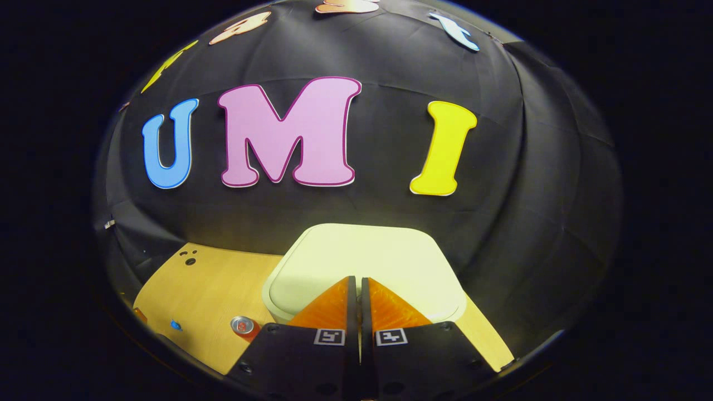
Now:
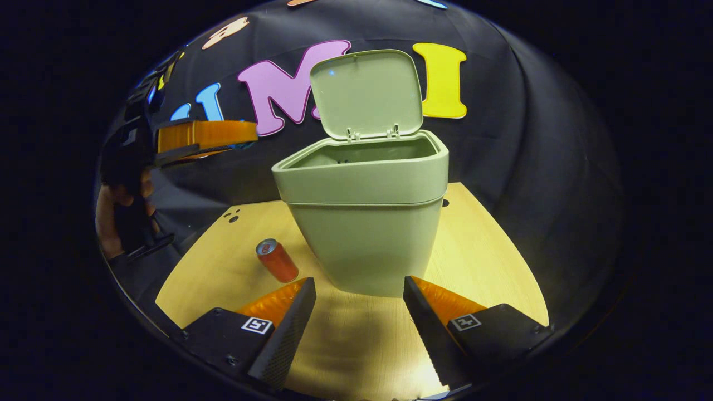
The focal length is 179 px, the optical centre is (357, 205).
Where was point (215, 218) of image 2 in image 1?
[171, 252]
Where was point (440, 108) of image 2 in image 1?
[432, 184]
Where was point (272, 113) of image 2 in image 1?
[247, 161]
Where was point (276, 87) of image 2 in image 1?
[257, 128]
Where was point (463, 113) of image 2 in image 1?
[452, 190]
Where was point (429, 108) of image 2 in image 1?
[420, 185]
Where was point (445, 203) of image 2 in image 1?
hidden
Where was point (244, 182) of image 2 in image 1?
[204, 227]
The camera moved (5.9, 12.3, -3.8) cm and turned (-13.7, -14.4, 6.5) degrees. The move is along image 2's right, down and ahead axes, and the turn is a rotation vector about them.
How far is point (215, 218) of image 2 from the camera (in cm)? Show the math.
Match in image 1: (171, 252)
Lens distortion: too large to triangulate
Depth ≈ 74.4 cm
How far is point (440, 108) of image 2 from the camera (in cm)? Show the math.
Match in image 1: (432, 184)
Lens distortion: too large to triangulate
Depth ≈ 41.4 cm
